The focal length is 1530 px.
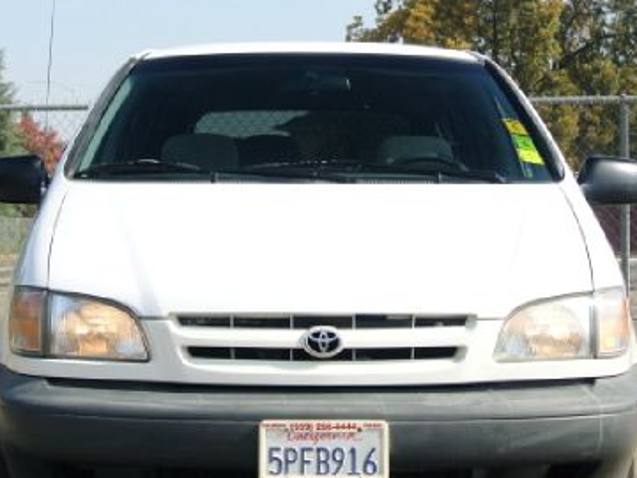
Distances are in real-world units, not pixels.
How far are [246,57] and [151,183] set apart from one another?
43.5 inches

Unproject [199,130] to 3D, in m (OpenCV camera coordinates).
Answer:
(-0.47, -0.42, 5.98)

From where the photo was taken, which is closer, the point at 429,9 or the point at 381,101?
the point at 381,101

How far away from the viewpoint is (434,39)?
4468 cm

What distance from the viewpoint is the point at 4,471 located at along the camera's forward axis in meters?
4.72

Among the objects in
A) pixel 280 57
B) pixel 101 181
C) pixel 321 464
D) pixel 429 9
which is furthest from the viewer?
pixel 429 9

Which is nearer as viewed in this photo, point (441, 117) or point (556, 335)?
point (556, 335)

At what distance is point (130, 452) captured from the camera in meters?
4.17

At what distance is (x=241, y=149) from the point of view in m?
5.47

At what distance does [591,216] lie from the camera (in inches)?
195

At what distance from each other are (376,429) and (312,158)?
1.52 metres

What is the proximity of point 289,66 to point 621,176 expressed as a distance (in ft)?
4.41

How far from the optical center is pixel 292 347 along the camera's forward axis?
13.9 feet

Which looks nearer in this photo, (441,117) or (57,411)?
(57,411)

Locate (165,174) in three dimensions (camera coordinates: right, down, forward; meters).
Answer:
(-0.52, -0.22, 5.18)

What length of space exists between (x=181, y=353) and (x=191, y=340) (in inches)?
1.8

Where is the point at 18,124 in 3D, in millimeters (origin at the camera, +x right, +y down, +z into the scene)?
(-11518, -4383, 58939)

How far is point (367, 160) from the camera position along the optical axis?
17.8 ft

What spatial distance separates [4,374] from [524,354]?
1514 mm

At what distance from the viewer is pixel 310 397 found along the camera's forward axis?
13.8 ft

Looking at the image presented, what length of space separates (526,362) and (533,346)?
0.05 m

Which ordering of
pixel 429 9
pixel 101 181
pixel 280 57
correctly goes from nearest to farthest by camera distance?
pixel 101 181 → pixel 280 57 → pixel 429 9

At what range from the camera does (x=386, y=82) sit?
5.94 m
